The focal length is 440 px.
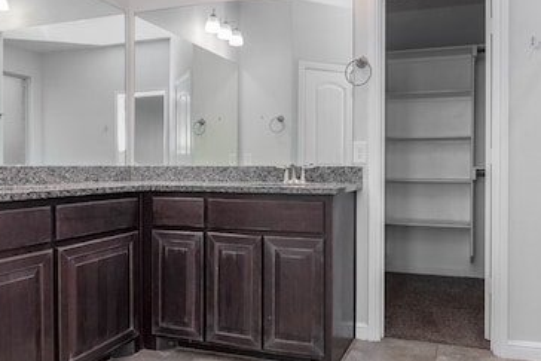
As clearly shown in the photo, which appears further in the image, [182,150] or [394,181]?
[394,181]

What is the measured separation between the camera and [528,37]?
219 centimetres

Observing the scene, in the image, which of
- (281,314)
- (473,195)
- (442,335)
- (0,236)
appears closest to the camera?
(0,236)

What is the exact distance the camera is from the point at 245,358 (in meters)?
2.35

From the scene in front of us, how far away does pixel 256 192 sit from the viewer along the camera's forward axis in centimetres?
220

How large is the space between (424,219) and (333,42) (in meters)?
2.26

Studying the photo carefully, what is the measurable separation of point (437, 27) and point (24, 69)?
10.00ft

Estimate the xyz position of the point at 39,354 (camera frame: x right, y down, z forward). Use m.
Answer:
(-0.91, 0.69, 1.89)

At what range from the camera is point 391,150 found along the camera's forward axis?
427cm

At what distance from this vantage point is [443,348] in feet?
7.93

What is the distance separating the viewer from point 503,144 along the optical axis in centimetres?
225

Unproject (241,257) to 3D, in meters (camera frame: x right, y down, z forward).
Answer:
(-0.13, 0.38, 2.24)

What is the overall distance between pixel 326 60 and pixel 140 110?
1332 millimetres

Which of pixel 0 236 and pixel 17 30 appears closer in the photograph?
pixel 0 236

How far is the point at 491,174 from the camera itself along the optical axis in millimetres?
2323

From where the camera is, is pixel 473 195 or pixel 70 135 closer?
pixel 70 135

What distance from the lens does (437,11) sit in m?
3.27

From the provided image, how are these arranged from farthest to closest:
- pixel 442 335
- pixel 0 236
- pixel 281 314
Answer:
pixel 442 335 → pixel 281 314 → pixel 0 236

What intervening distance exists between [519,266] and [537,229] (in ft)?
0.72

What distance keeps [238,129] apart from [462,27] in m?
2.22

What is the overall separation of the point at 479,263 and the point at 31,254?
12.0ft

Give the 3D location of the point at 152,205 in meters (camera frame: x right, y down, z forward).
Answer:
(-0.62, 0.13, 2.44)

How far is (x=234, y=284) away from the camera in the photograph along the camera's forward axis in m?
2.26
